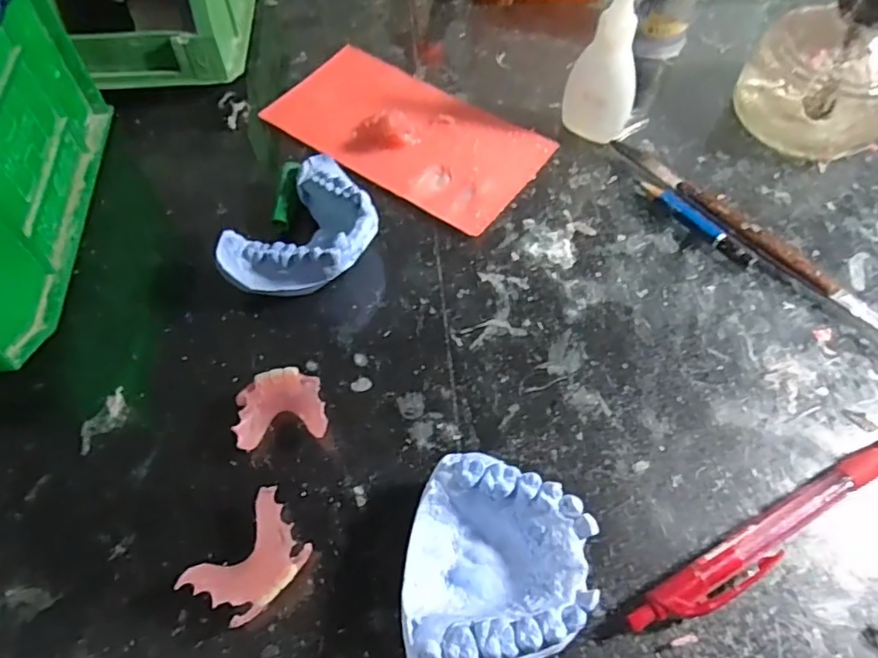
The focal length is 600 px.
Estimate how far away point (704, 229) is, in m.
0.281
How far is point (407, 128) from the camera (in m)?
0.314
